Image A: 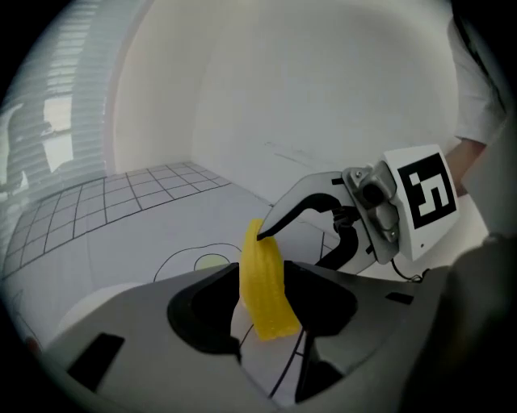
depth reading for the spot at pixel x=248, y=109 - 277 millimeters
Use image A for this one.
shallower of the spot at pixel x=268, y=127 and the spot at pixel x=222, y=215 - the spot at pixel x=222, y=215
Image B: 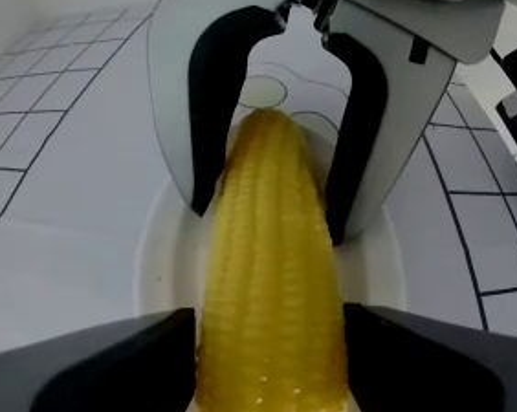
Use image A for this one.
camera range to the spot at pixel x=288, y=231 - 245 millimeters
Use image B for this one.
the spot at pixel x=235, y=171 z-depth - 119 millimeters
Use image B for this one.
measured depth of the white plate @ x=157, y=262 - 125 millimeters
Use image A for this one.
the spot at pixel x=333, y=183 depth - 111 millimeters
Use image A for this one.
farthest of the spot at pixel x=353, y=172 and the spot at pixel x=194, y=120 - the spot at pixel x=194, y=120
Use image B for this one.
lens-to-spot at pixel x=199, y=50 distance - 87 millimeters
